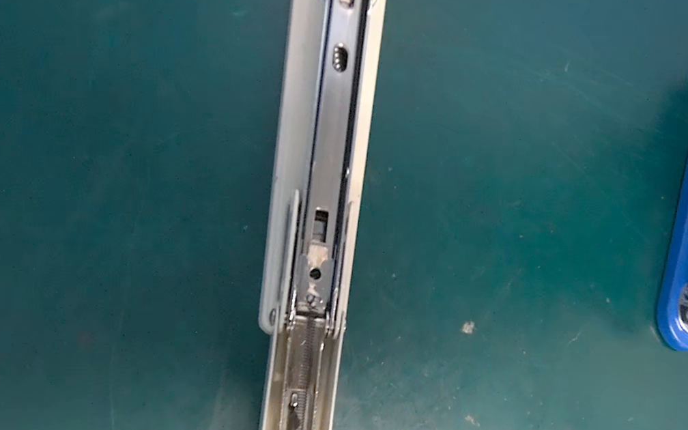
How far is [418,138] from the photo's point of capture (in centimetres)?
20.4

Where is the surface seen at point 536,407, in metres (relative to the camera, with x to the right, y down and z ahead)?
(0.090, 0.084, 0.195)

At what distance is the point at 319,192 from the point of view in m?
0.166

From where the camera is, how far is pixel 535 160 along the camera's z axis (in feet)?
0.704

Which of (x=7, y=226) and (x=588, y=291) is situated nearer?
(x=7, y=226)

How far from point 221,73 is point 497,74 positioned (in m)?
0.119

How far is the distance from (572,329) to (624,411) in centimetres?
5.1

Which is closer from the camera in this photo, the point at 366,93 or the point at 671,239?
the point at 366,93

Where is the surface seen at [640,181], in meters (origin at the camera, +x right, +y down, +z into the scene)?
(0.154, -0.016, 0.226)

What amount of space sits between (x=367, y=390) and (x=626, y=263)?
5.76 inches

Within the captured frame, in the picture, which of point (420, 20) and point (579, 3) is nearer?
point (420, 20)

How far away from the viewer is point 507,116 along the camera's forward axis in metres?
0.215

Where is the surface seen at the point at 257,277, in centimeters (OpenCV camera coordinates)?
(-3.2, 2.4, 18.1)

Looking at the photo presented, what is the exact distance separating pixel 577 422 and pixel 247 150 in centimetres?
18.8

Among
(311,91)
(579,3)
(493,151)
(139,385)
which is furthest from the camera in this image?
(579,3)

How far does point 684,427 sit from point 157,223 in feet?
0.884

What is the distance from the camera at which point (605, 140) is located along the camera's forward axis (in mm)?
225

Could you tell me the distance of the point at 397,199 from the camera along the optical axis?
0.198 meters

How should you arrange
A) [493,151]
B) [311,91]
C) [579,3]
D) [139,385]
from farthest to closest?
[579,3] > [493,151] > [311,91] > [139,385]

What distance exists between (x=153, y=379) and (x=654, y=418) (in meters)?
0.236

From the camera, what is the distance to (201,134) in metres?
0.186

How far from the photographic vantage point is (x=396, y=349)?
18.7cm

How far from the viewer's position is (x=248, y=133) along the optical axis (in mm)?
190
